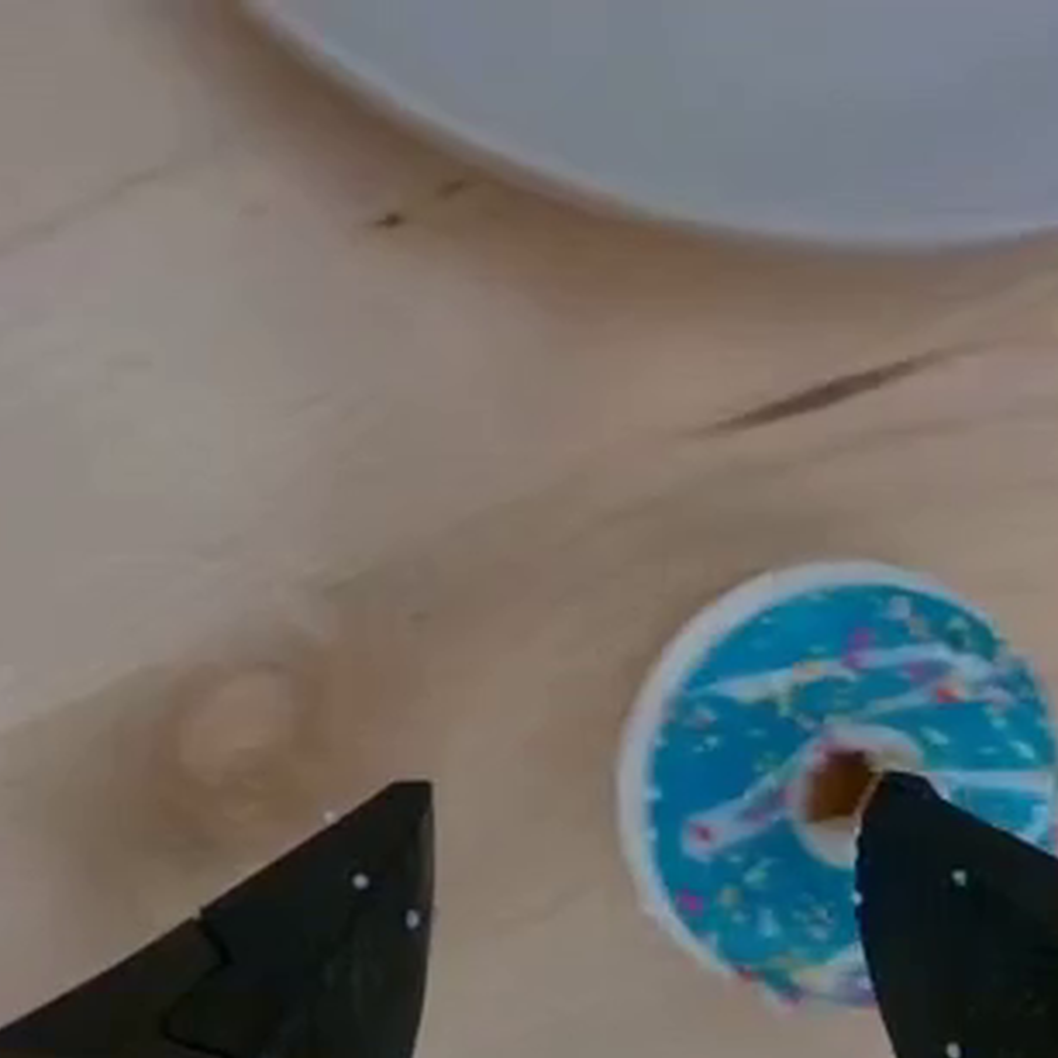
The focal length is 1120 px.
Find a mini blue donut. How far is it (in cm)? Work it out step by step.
Pixel: (835, 659)
Edge pixels: (654, 917), (993, 630)
Span in pixels = √((993 − 654)² + (917 − 630)²) = 444 px
True span ≈ 4.8 cm
Distance = focal length × true span / span in pixels = 1120 × 4.8 / 444 = 12.1 cm
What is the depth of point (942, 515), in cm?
13.5
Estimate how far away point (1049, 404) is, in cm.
13.5
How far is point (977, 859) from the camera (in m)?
0.085
